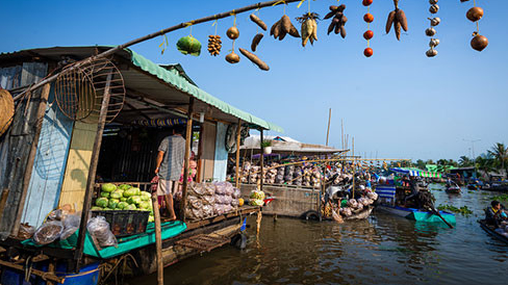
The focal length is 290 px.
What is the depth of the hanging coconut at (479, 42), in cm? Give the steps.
Endpoints: (471, 38), (487, 46)
Physical size ~ 17.7 cm
Size in the image = sqrt((487 - 471)**2 + (46 - 38)**2) = 18 px
Depth = focal length * physical size / size in the image = 290 * 17.7 / 18 = 285.2 cm
